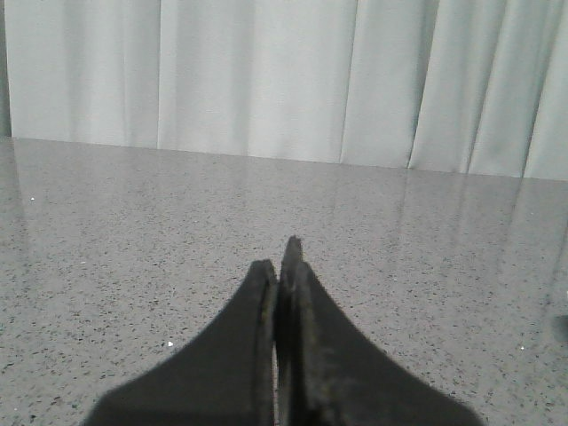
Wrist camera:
Quick one: depth of the surface at x=562, y=383? Answer in centimeters. Round it. Number only.

25

Quick one: depth of the surface at x=540, y=353? Answer in centimeters. Round it. Number only.

28

Quick one: depth of the surface at x=62, y=54? Answer in centimeters. Round it. Number only.

69

Quick one: depth of the surface at x=79, y=346? Answer in centimeters. Round it. Number only.

26

